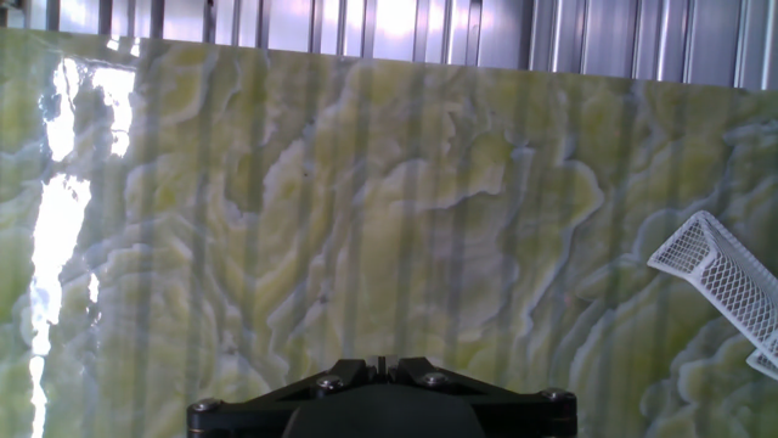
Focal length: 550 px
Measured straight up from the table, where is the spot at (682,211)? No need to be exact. about 0 mm
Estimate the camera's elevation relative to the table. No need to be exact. about 420 mm
